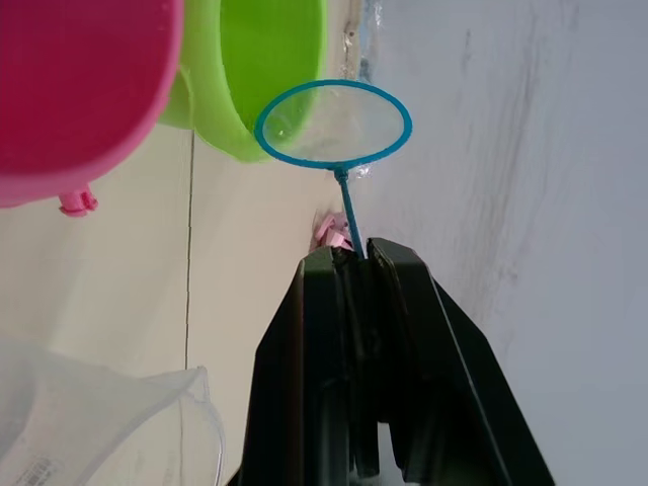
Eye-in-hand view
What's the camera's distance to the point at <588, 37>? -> 57.1 cm
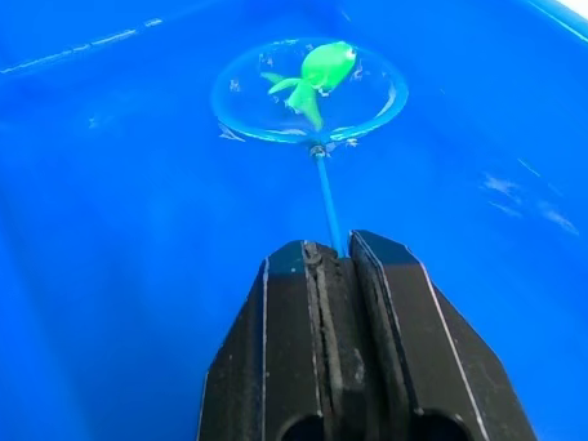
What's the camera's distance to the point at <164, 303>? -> 15.8 cm
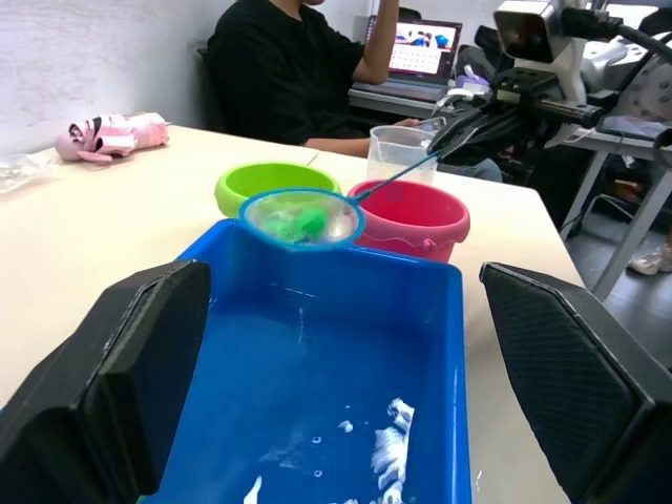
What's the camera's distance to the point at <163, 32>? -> 87.6 cm
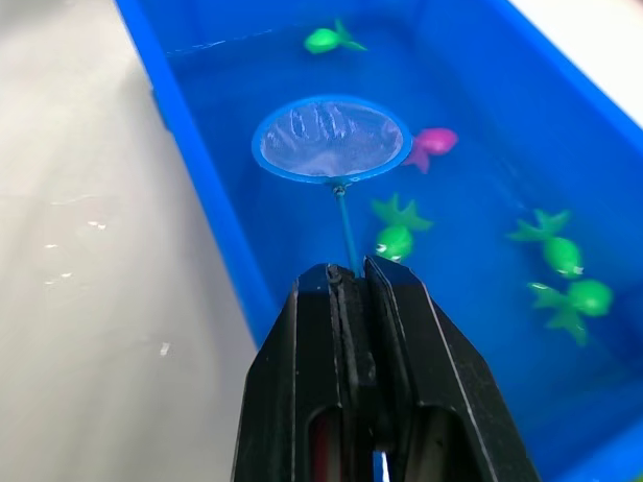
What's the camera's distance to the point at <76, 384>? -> 19.2 cm
